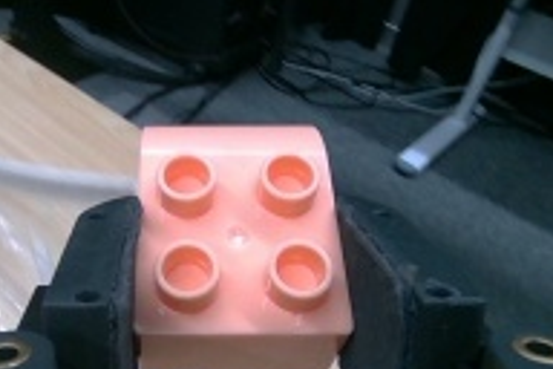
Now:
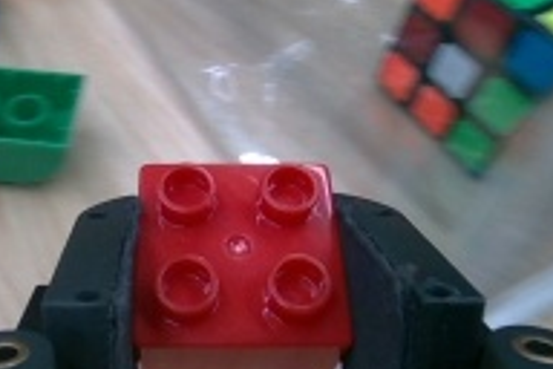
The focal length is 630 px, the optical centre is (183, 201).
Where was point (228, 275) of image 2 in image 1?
moved
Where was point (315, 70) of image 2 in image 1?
out of view
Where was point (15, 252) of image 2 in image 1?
out of view
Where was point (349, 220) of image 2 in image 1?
on the gripper
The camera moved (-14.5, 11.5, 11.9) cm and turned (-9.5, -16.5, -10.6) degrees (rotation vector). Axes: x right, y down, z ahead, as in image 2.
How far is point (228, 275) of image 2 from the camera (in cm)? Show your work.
Same point in image 1: it moved, so can't triangulate
Depth by eye ≈ 9.5 cm
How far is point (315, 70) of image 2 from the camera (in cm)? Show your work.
Same point in image 1: out of view, so can't triangulate
Depth by eye ≈ 24.5 cm
